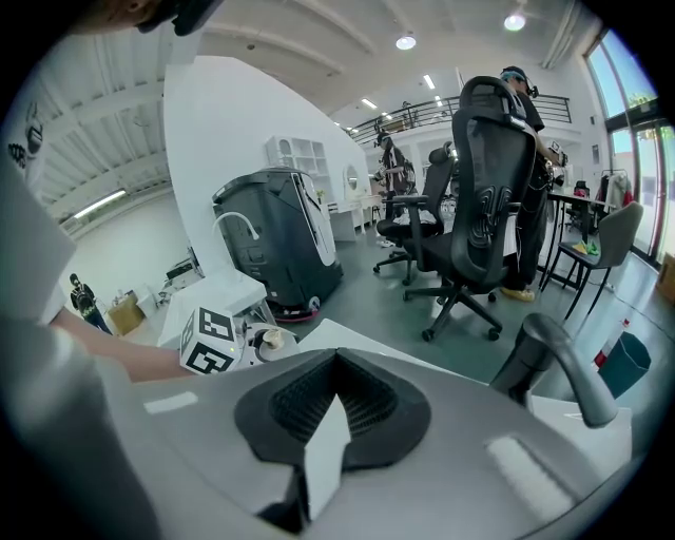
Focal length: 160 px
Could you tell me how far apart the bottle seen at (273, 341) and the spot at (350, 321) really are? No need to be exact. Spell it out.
thirty-three inches
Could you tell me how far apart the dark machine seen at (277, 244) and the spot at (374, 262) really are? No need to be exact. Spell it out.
forty-seven inches
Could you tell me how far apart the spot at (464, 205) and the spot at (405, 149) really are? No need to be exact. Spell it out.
two hundred eleven inches
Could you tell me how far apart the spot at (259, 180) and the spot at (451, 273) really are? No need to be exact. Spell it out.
forty-two inches
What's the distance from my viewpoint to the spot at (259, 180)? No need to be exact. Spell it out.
thirty inches
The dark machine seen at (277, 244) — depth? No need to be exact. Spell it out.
thirty-six inches
